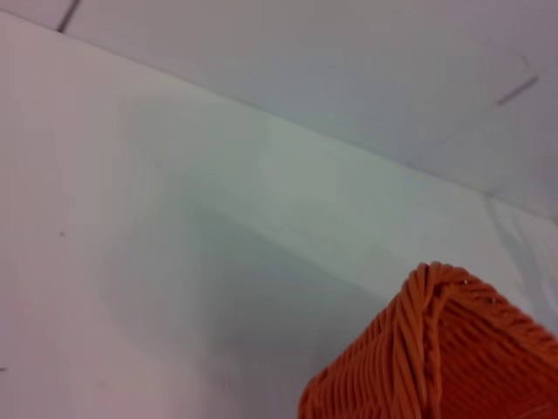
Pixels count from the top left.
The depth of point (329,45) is 40.4 centimetres.
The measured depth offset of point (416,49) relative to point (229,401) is 13.6 centimetres.
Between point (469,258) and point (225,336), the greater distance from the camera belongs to point (469,258).
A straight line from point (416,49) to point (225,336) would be 27.2 centimetres long.
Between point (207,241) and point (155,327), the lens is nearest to point (155,327).
